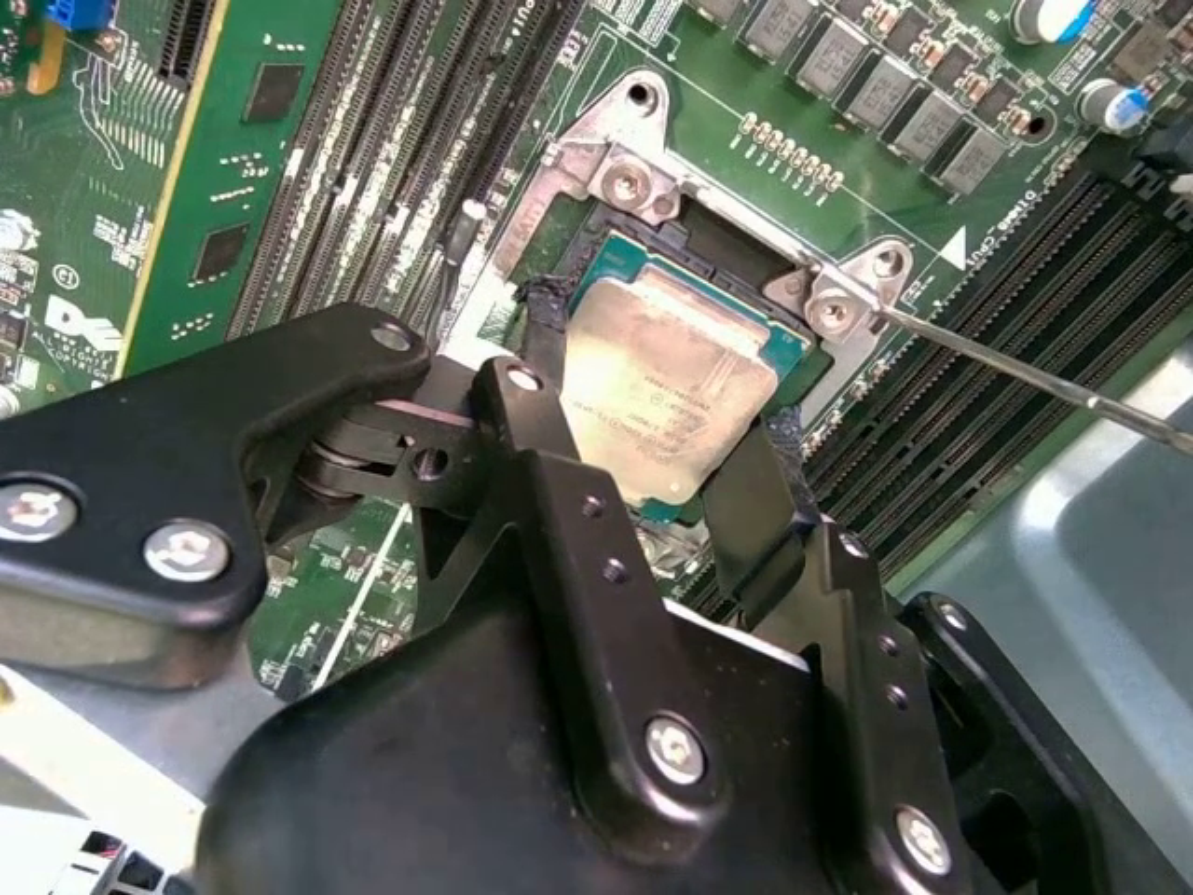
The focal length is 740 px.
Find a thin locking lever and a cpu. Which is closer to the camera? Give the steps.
Thin locking lever: pixel (1042, 381), depth ≈ 10.2 cm
Cpu: pixel (664, 381), depth ≈ 14.2 cm
Compare the depths: 10.2 < 14.2
Answer: thin locking lever
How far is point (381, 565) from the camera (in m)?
0.188
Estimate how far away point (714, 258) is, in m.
0.142
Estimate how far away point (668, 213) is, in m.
0.135
